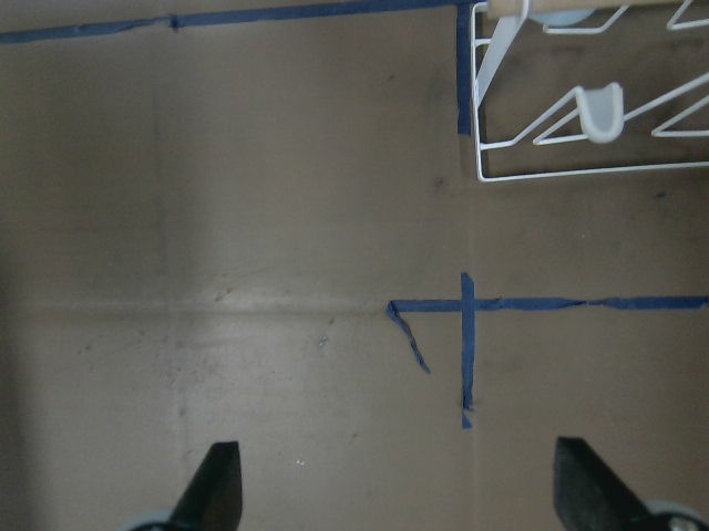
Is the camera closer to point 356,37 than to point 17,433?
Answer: yes
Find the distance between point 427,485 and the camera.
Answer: 16.9in
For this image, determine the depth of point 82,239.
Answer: 17.6in
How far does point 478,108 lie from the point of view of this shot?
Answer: 15.5in
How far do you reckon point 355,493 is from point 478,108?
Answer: 13.0in
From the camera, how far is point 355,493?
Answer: 17.2in
